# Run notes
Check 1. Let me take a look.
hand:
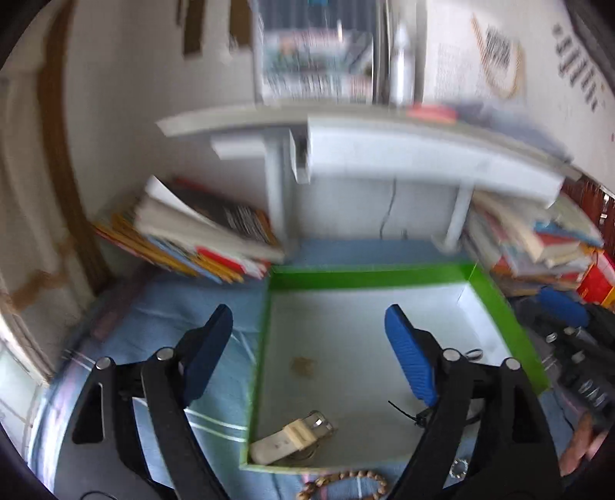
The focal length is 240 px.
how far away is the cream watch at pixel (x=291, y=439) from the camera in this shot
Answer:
121 mm
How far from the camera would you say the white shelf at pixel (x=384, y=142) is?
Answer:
122 mm
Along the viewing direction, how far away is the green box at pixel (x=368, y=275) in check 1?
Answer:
268 mm
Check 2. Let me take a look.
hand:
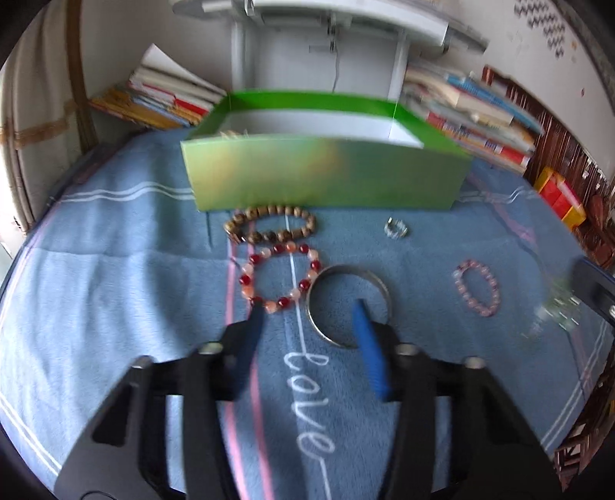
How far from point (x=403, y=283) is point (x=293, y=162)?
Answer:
129 mm
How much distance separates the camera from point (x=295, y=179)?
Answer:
196 mm
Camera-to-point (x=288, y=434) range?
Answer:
96 mm
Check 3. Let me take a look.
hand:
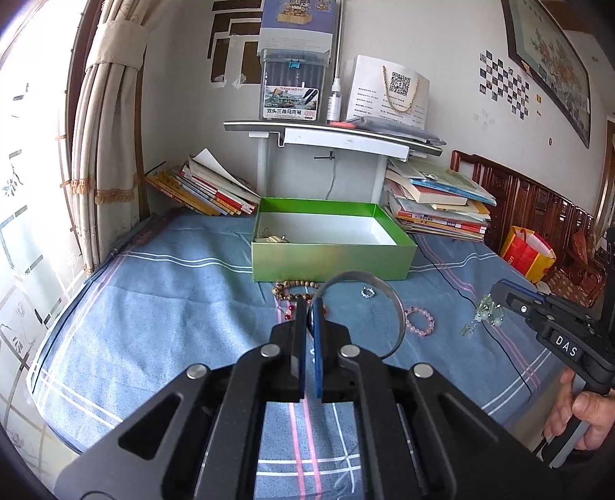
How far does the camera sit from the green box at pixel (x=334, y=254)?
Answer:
364 mm
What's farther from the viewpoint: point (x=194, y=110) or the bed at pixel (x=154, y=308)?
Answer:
point (x=194, y=110)
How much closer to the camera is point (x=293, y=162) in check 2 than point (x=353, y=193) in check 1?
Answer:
259 mm
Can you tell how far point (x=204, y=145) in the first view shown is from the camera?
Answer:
381 mm
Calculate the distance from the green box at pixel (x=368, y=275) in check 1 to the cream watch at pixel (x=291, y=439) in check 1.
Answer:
195 mm
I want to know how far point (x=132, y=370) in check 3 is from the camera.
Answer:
192 mm
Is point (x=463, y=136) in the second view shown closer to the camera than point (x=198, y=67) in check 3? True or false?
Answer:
true
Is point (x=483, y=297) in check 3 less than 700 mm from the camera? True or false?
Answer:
true
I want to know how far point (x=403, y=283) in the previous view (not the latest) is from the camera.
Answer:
171 mm
